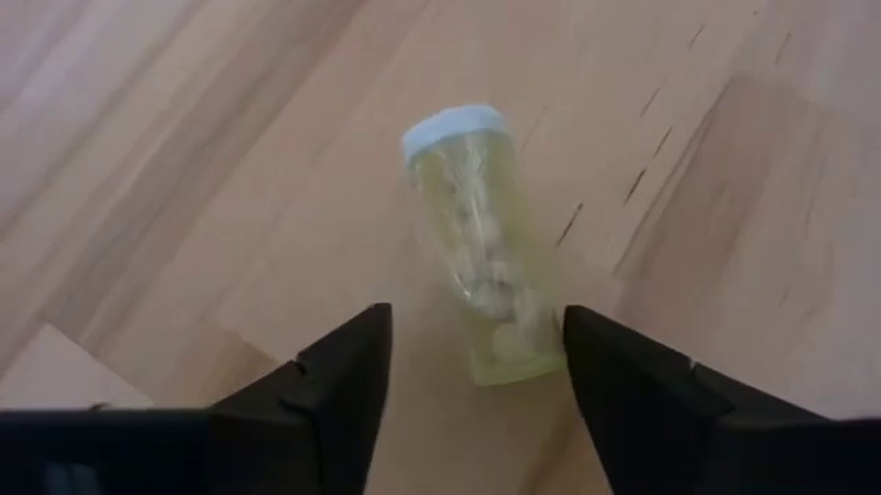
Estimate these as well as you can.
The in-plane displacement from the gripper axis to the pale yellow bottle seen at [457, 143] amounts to 0.7 centimeters left and 4.3 centimeters up.
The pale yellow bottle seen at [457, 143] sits 4.7 centimeters from the gripper's fingertips.
